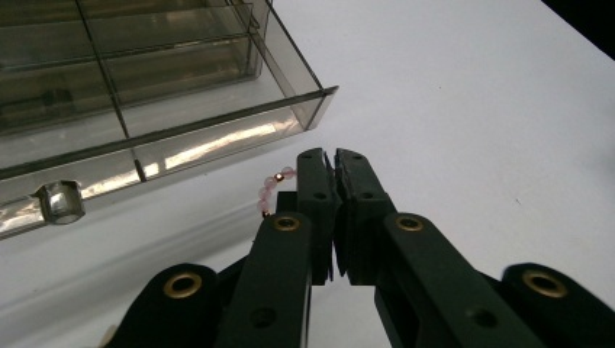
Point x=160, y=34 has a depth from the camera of 14.1 cm.
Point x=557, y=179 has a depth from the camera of 22.6 cm.
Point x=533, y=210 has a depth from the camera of 20.4 cm.
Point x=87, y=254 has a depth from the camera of 12.9 cm.
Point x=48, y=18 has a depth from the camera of 11.8 cm.
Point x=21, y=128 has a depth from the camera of 14.2 cm.
